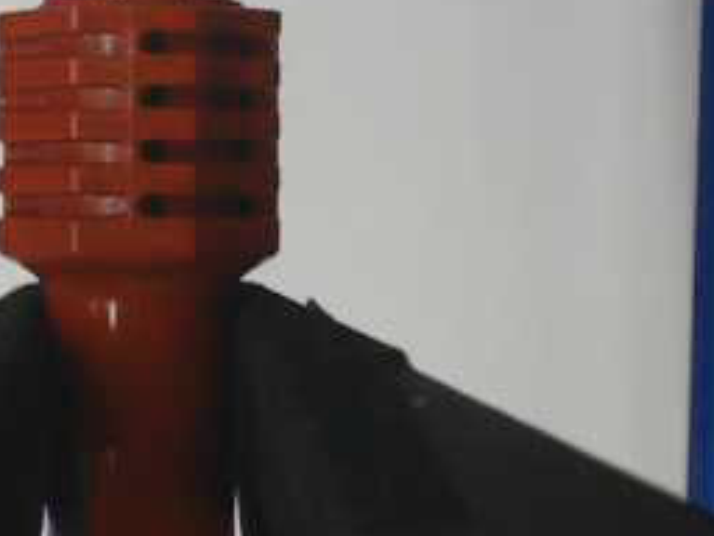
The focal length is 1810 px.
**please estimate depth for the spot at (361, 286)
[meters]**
0.324 meters

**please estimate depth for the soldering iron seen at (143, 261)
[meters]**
0.123 meters

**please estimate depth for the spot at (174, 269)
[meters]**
0.125 meters

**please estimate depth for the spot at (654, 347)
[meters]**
0.337 meters

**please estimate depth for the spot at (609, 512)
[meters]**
0.078 meters

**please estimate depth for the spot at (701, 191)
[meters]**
0.338 meters

